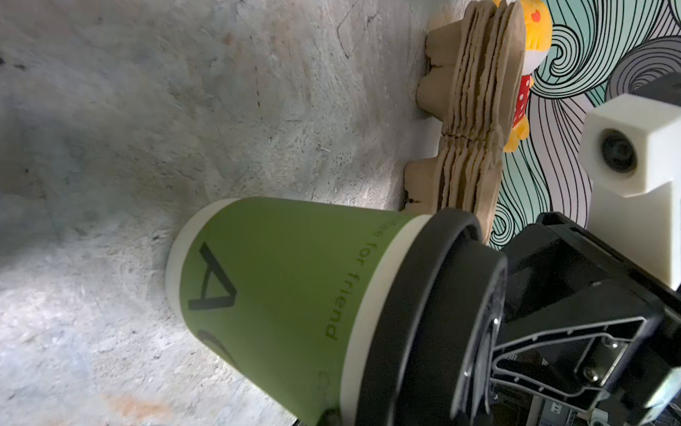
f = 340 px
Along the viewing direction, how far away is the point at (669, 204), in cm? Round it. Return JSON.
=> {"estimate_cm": 13}
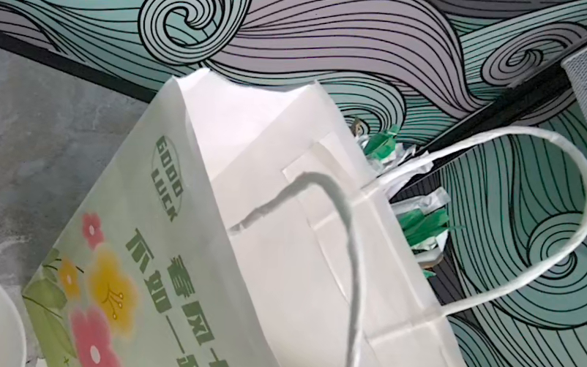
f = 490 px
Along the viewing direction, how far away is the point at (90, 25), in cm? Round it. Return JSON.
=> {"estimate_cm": 55}
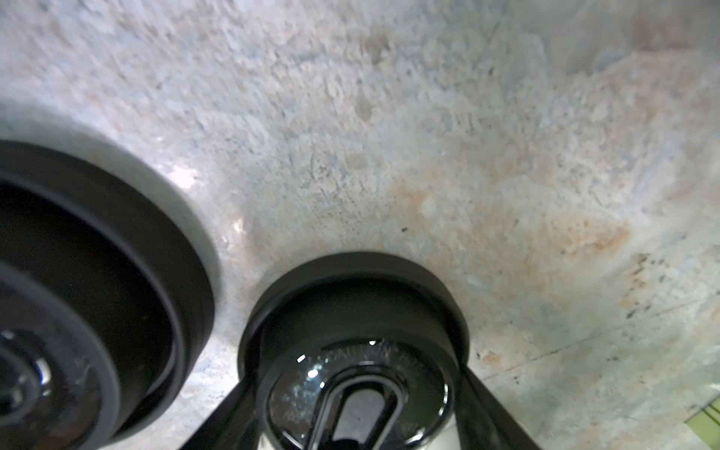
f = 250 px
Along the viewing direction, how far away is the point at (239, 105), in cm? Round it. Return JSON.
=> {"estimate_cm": 7}
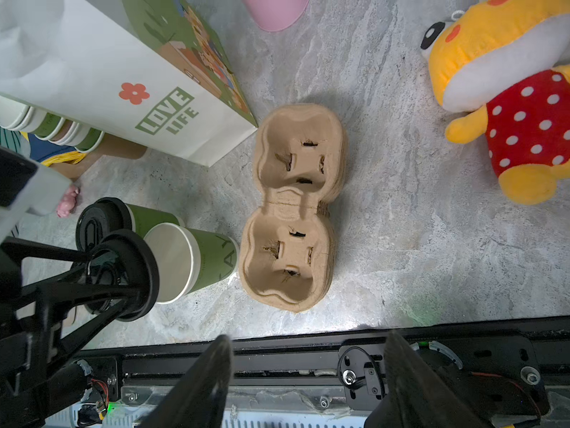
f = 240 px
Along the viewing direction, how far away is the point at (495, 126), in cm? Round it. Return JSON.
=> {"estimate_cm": 22}
